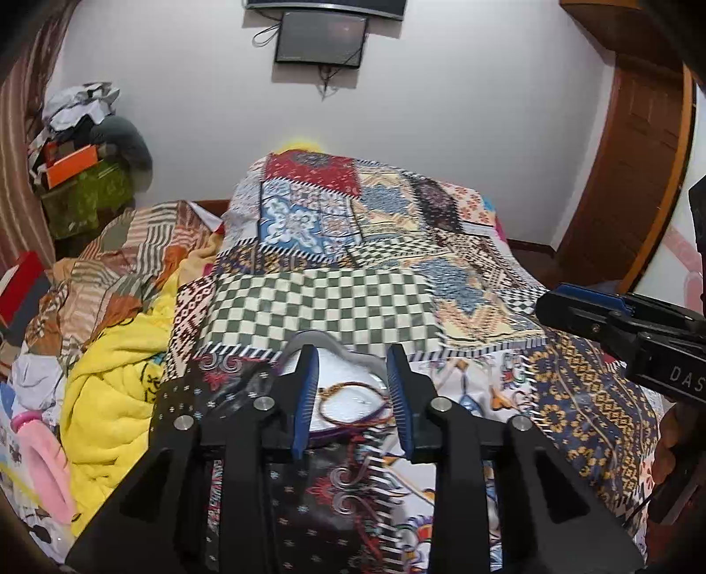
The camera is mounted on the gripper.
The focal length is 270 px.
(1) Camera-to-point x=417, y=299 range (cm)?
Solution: 30.0
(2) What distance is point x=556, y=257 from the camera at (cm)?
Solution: 185.4
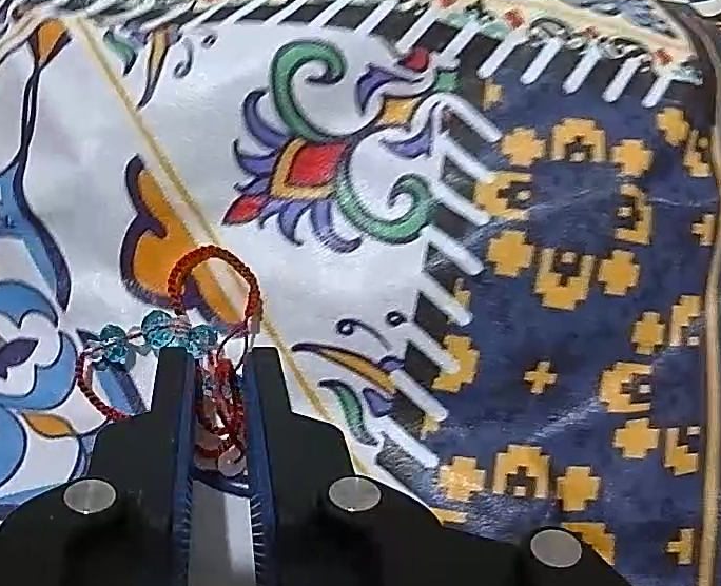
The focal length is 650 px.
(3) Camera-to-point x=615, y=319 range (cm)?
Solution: 13.1
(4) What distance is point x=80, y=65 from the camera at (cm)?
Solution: 13.1
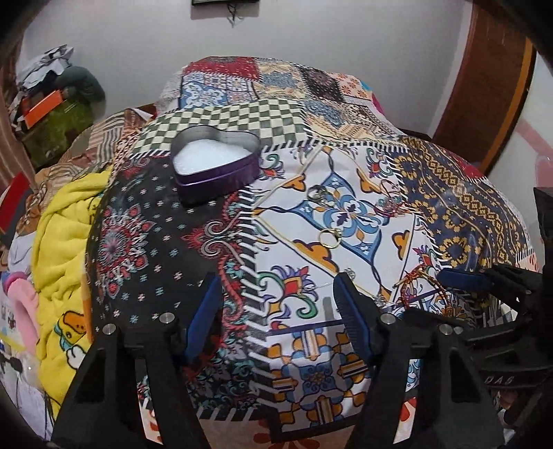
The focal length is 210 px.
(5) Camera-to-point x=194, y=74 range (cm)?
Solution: 45.5
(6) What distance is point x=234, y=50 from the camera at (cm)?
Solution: 100.2
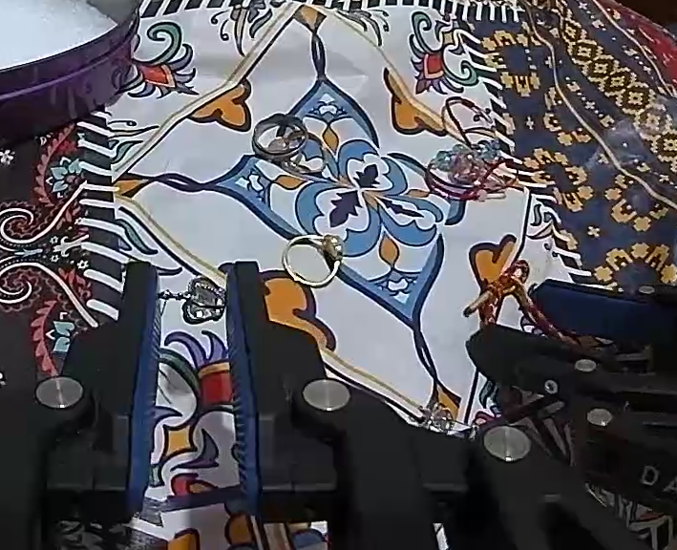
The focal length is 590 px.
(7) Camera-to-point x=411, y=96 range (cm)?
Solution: 26.8
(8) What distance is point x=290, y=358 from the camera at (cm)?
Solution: 9.5
